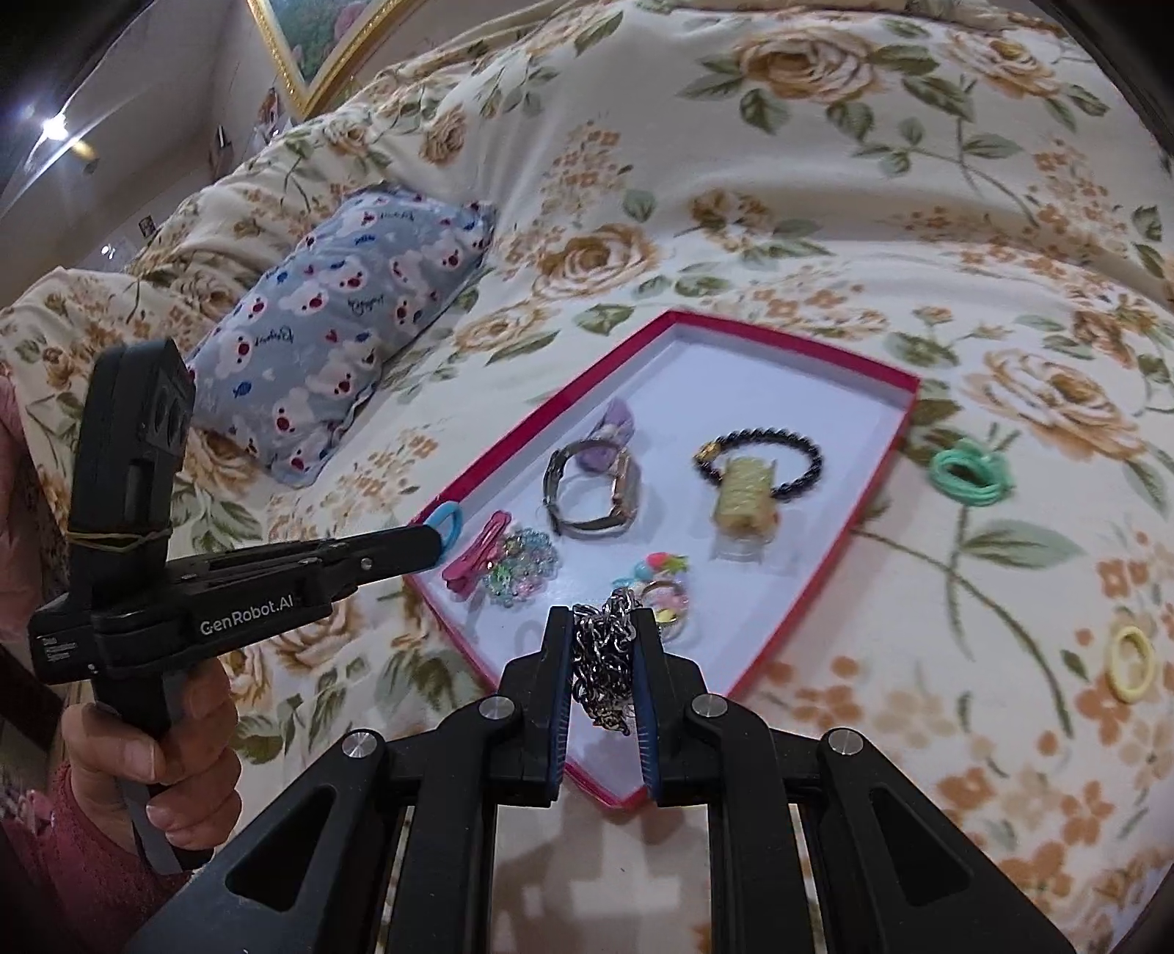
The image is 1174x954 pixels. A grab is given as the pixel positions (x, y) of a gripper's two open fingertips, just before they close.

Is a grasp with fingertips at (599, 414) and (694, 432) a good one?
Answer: No

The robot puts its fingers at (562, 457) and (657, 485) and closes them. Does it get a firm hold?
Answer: Yes

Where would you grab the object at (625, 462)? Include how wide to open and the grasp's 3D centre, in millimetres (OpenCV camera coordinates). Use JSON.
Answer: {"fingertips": [[538, 478], [660, 504]], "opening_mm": 88, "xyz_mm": [-1, -7, 269]}

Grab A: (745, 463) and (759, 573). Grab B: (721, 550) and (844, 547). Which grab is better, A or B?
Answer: A

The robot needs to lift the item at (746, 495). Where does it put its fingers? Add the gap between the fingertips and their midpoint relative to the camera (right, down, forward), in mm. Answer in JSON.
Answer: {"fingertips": [[702, 509], [793, 519]], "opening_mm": 48, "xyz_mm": [78, 6, 223]}

